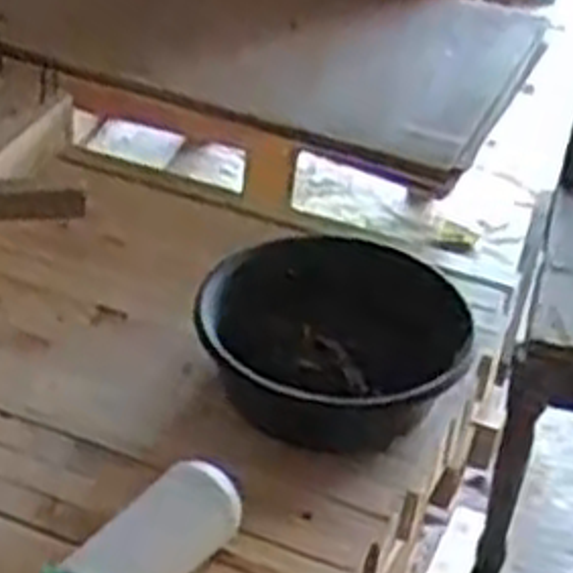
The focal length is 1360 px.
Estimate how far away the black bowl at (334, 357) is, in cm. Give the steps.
Edge pixels: (196, 336), (475, 336)
Actual size ≈ 24.7 cm
Apparent size = 475 − 196 = 279 px
Distance = focal length × actual size / apparent size = 1360 × 24.7 / 279 = 120.4 cm
